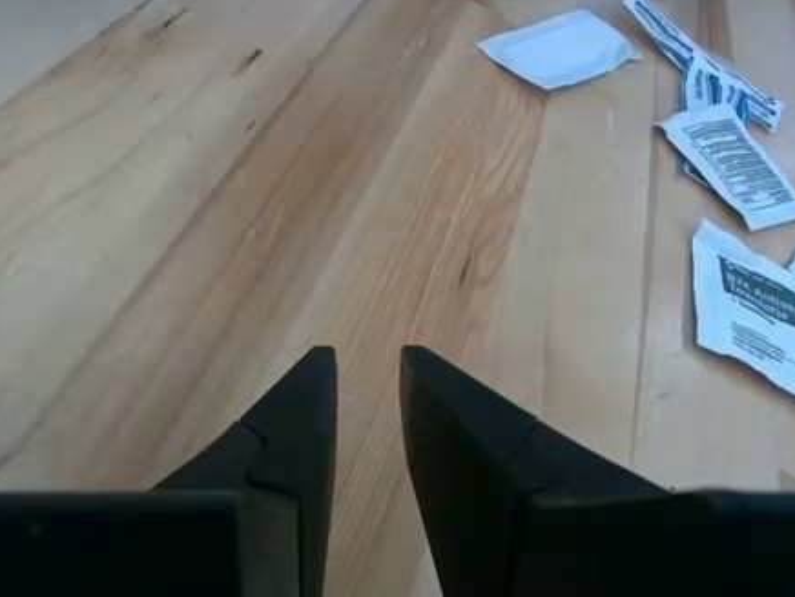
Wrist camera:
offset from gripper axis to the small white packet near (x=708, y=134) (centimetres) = 15.2 to the right, 2.7 up
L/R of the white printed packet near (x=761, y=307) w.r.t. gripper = right
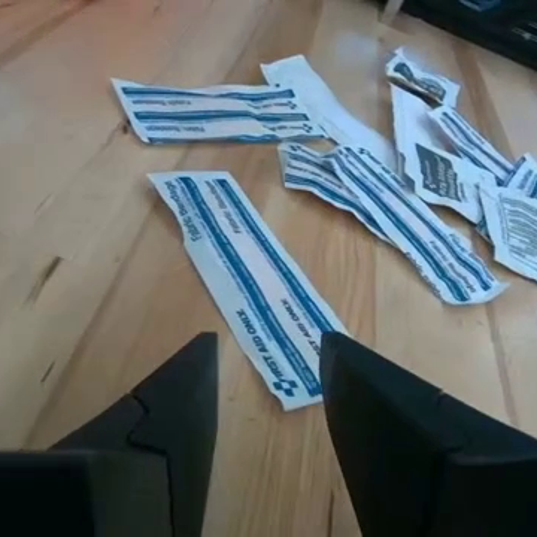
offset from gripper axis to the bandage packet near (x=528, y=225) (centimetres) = 12.3 to the right, 0.2 up
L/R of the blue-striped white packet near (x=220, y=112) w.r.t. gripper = left
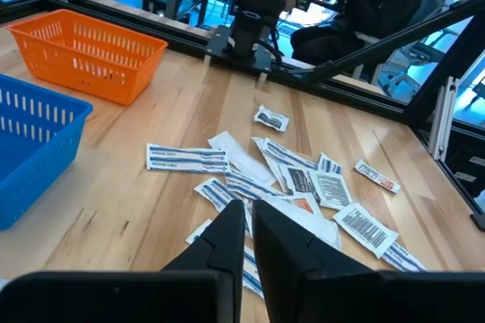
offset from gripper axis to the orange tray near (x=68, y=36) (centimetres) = 23.4 to the left, 8.7 up
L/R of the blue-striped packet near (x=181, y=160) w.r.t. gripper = left
